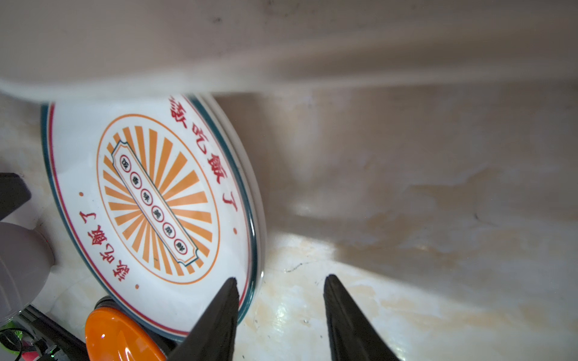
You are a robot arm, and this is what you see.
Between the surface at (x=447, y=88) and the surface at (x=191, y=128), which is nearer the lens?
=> surface at (x=447, y=88)
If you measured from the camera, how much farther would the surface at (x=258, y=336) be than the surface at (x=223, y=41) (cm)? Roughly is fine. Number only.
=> 5
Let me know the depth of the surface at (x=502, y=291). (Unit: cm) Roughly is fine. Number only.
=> 8
